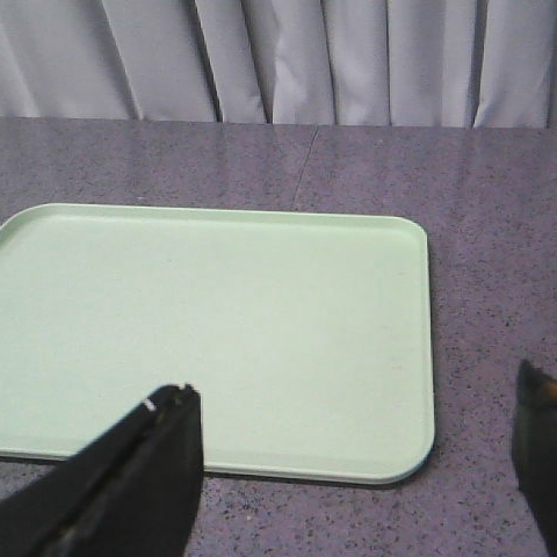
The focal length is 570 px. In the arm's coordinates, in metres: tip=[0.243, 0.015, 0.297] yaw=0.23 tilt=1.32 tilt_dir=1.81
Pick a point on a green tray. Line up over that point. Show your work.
Green tray: at (208, 337)
Going straight down, the gripper lands: below the image
Offset right in the image ≈ -0.108 m
Offset up in the image ≈ 0.223 m
Image right, in the arm's axes = (cos(yaw), sin(yaw)) = (cos(0.23), sin(0.23)) = (0.974, 0.228)
Image up, in the arm's axes = (-sin(yaw), cos(yaw)) = (-0.228, 0.974)
Move = offset right × image right + offset up × image up = -0.108 × (0.974, 0.228) + 0.223 × (-0.228, 0.974) = (-0.156, 0.193) m
Goal = tip + move = (0.243, 0.015) + (-0.156, 0.193) = (0.087, 0.208) m
Distance to move = √((-0.156)² + 0.193²) = 0.248 m
Lined up to begin with (within 0.02 m)? 0.248 ≥ 0.02, so no
